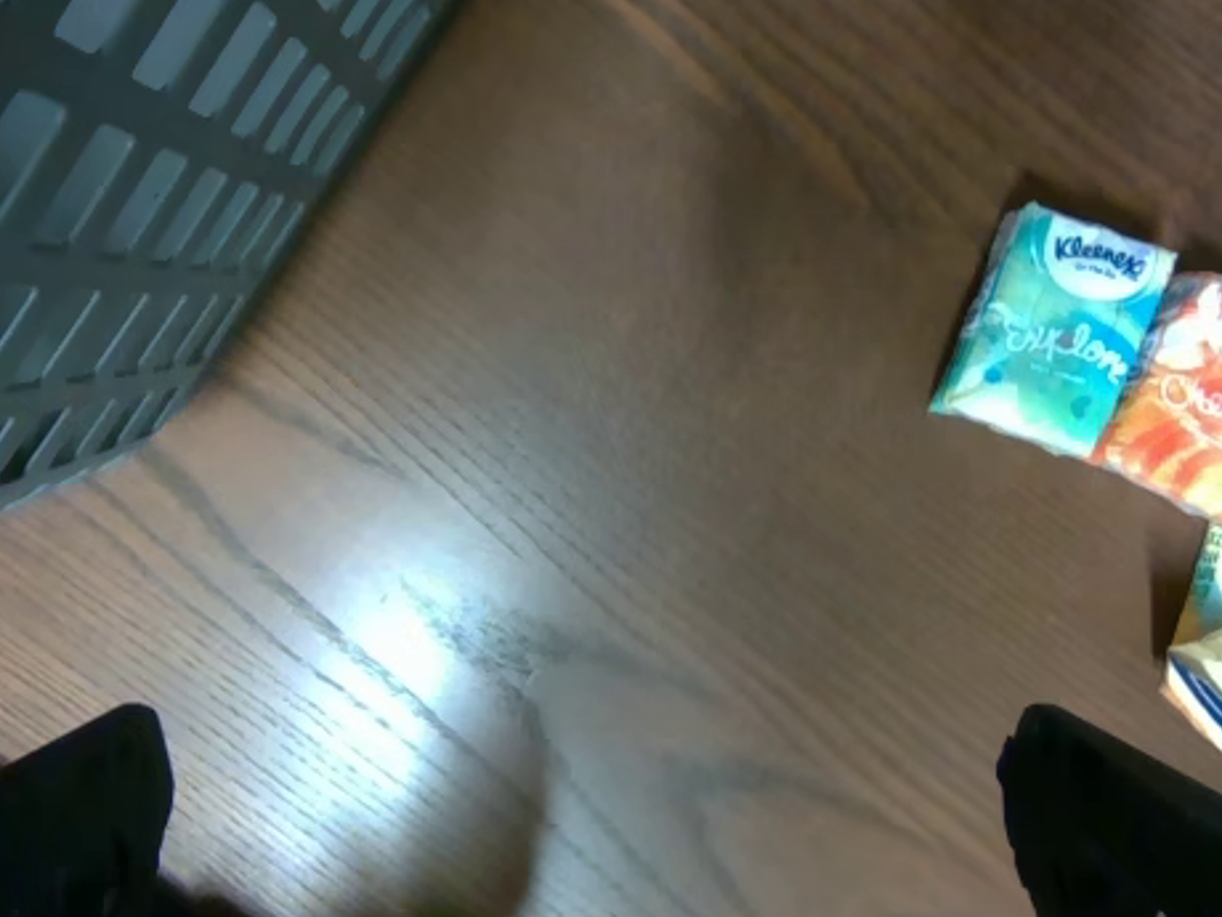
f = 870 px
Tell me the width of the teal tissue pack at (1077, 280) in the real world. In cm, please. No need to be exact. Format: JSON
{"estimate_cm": 6}
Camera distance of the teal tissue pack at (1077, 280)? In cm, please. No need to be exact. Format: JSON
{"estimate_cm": 28}
